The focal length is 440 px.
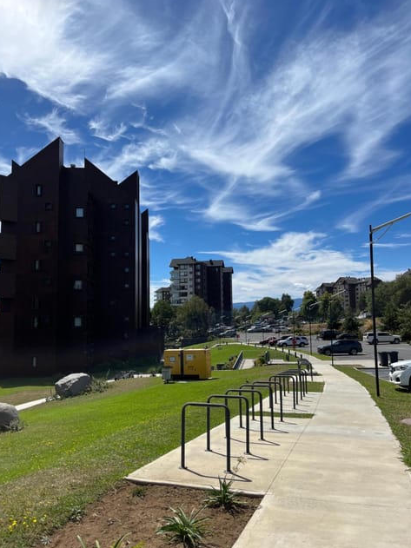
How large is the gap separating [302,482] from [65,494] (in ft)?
9.95

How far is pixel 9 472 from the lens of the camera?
7562mm

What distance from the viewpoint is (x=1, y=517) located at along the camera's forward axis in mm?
4735

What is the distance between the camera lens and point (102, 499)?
5.27 metres

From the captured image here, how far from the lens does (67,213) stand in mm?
49383

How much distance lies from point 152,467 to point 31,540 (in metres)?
2.42

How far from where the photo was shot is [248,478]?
596cm

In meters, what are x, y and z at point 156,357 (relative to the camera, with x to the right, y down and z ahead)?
(-6.42, 11.00, 57.97)

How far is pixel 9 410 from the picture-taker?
46.0 feet

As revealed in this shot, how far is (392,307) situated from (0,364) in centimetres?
5971

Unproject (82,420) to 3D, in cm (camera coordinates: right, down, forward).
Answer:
(-380, 452, 1354)

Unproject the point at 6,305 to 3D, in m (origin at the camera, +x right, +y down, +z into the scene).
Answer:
(-21.21, 3.33, 46.82)

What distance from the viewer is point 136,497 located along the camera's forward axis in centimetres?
535

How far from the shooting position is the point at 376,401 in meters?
13.7

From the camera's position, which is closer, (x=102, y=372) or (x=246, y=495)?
(x=246, y=495)

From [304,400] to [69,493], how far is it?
1035cm

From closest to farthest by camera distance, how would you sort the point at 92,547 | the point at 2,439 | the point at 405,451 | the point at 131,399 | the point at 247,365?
the point at 92,547 < the point at 405,451 < the point at 2,439 < the point at 131,399 < the point at 247,365

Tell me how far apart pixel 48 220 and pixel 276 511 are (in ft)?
154

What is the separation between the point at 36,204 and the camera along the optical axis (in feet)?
157

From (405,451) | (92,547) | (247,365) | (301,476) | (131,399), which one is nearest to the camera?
(92,547)

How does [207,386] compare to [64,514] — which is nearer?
[64,514]

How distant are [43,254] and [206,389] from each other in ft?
112
